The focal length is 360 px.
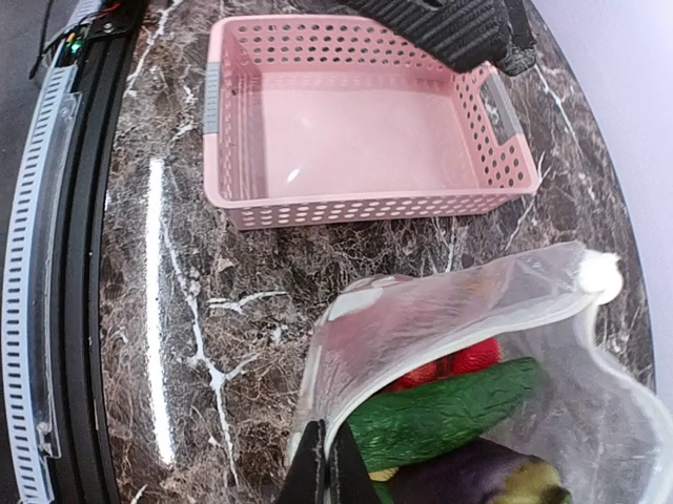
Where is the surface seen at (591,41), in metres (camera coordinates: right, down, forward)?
(0.480, -0.383, 0.451)

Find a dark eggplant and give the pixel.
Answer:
(473, 474)

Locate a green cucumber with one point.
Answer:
(452, 411)

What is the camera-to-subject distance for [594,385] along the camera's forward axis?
1.141 ft

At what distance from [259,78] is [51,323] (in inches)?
13.47

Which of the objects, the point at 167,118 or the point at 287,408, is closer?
the point at 287,408

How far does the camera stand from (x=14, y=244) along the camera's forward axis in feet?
0.931

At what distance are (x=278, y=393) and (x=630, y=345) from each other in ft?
1.552

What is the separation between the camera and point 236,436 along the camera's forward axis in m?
0.282

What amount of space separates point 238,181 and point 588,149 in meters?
0.508

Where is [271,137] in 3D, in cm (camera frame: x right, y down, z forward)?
(-5.7, -11.9, 35.6)

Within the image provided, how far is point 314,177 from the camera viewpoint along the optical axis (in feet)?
1.151

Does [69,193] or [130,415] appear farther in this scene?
[69,193]

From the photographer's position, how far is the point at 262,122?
1.177ft

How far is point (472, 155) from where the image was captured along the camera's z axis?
0.382 meters

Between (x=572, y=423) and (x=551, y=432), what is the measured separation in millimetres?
39

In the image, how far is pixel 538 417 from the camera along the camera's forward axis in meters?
0.325

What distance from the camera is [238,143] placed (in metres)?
0.345

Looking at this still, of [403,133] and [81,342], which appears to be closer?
[81,342]
